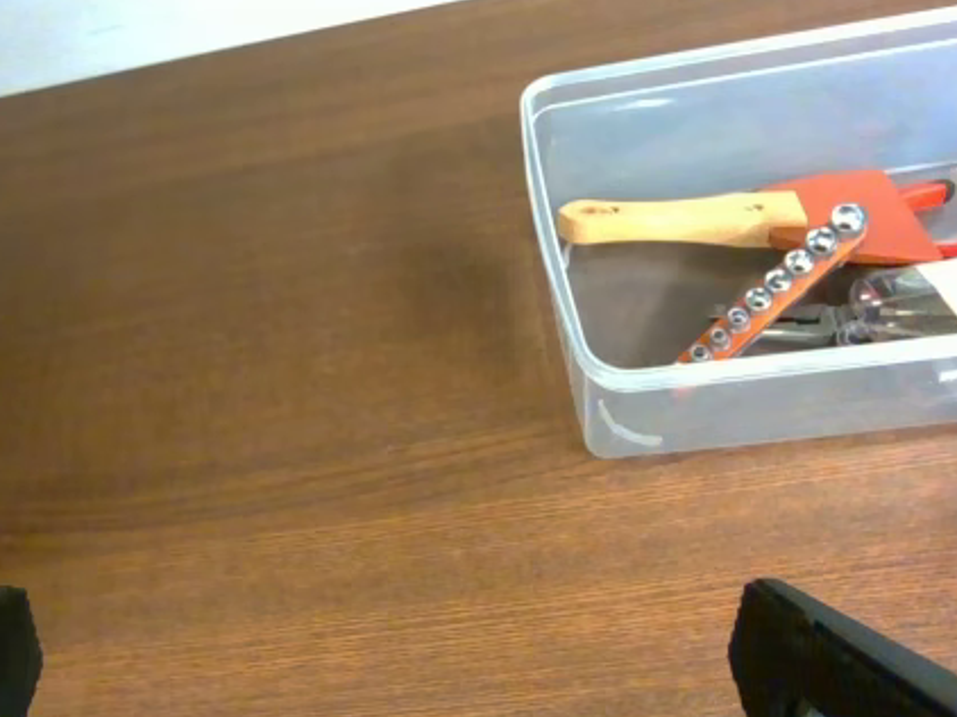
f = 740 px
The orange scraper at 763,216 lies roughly 14.9 inches from the fingertips.
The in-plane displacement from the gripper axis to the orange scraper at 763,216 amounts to 7.9 inches right and 1.2 inches down.
